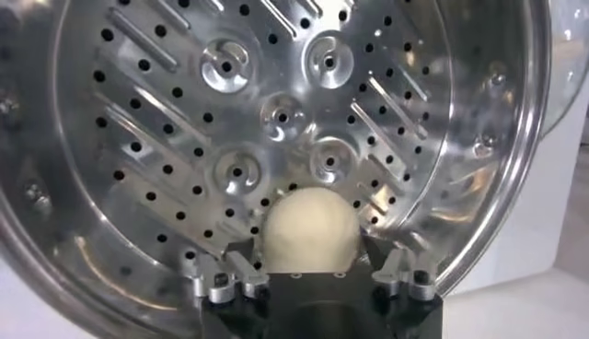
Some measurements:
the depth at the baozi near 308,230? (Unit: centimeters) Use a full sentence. The distance between the lens and the baozi near 308,230 is 23.2 centimeters.
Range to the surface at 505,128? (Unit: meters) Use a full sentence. The range from the camera to the surface at 505,128 is 0.201 meters.
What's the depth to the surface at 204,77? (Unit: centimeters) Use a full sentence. The camera sees the surface at 204,77 at a depth of 19.8 centimeters.
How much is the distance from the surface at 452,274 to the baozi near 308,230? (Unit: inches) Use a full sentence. From the surface at 452,274 to the baozi near 308,230 it is 4.2 inches.
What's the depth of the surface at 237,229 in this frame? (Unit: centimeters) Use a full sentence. Seen from the camera, the surface at 237,229 lies at a depth of 23.5 centimeters.
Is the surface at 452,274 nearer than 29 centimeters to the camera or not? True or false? True.
